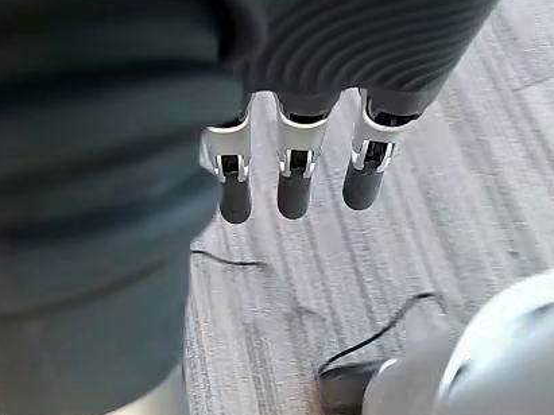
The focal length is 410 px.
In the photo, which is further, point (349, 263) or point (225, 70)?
point (349, 263)

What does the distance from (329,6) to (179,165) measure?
3.7 cm

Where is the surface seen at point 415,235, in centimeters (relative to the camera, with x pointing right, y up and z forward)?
(19.5, -4.0, 57.5)

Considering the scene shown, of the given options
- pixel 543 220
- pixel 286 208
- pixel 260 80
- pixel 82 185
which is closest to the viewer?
pixel 82 185

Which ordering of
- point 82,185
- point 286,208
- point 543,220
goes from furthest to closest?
point 543,220, point 286,208, point 82,185

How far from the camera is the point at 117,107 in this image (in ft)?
0.169

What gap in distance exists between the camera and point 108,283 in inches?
2.26

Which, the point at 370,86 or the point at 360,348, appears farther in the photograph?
the point at 360,348

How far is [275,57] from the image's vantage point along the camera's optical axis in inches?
3.15

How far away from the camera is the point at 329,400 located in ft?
1.776

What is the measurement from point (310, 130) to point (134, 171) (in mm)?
101

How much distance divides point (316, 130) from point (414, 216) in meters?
0.471

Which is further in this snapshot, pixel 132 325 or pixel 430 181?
pixel 430 181

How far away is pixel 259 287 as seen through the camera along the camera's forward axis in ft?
2.037

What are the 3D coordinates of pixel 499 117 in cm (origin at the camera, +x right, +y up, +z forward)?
(31.0, 12.3, 59.0)

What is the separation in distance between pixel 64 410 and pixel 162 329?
0.065 ft

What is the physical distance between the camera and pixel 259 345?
1.947ft

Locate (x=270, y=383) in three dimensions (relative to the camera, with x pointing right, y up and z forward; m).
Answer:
(-0.009, -0.257, 0.571)

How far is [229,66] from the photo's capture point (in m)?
0.067

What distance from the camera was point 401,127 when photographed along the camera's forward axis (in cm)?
13.8

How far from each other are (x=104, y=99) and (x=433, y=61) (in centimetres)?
6.7

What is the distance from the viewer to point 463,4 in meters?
0.074

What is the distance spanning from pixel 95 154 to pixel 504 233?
587 millimetres
